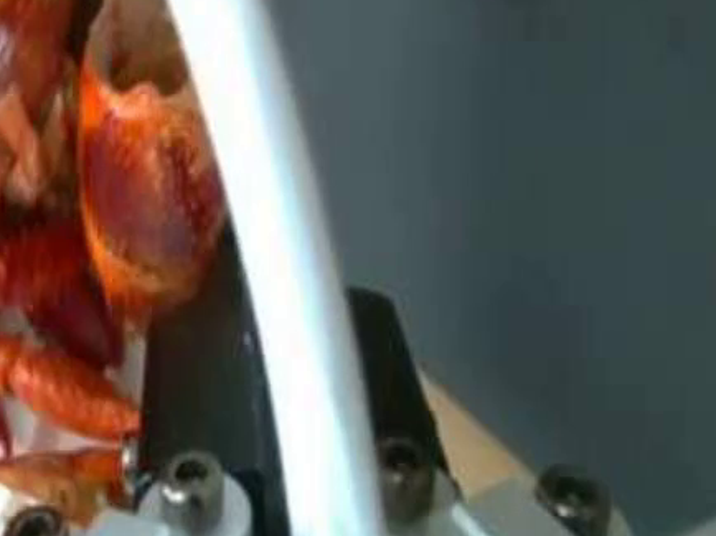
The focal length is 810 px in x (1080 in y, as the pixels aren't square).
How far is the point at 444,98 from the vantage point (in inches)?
14.42

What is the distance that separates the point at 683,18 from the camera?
29.9 cm

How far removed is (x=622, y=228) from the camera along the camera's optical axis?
341mm

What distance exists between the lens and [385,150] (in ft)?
1.302

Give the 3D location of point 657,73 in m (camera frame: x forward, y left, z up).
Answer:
(0.311, -0.102, 0.052)

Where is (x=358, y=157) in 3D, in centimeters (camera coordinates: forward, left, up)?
(40.8, 0.1, 4.0)

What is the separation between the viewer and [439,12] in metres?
0.353

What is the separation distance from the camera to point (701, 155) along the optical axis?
313mm

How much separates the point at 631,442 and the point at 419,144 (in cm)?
12.9

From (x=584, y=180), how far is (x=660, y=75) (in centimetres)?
4.4

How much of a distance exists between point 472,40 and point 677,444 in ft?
0.480

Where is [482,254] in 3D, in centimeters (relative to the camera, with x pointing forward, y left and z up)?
(38.5, -5.3, 0.4)

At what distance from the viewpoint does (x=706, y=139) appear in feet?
1.017

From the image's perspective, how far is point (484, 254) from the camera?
38.4cm

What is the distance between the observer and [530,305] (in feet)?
1.242
